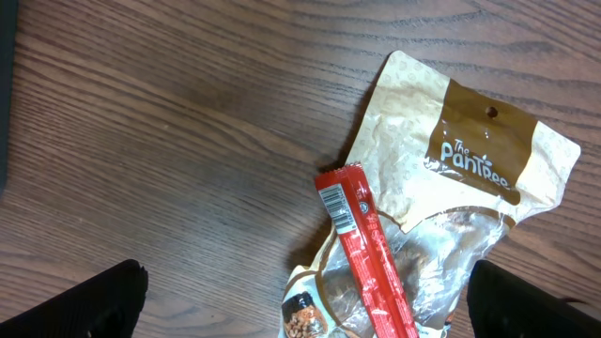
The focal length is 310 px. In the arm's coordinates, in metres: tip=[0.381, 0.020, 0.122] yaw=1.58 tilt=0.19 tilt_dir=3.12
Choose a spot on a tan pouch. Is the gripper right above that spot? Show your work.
Tan pouch: at (451, 178)
Spot straight below the gripper: (299, 170)
Error right in the image ≈ 0.096 m
Error up in the image ≈ 0.002 m
Image right, in the arm's axes = (cos(yaw), sin(yaw)) = (cos(1.58), sin(1.58)) = (-0.009, 1.000)
Image up, in the arm's axes = (-sin(yaw), cos(yaw)) = (-1.000, -0.009)
Move = error right × image right + error up × image up = 0.096 × (-0.009, 1.000) + 0.002 × (-1.000, -0.009) = (-0.003, 0.096) m
Goal = tip + move = (0.381, 0.020) + (-0.003, 0.096) = (0.378, 0.116) m
Length of the move = √((-0.003)² + 0.096²) = 0.096 m
Lined up (within 0.02 m)? 0.096 ≥ 0.02, so no
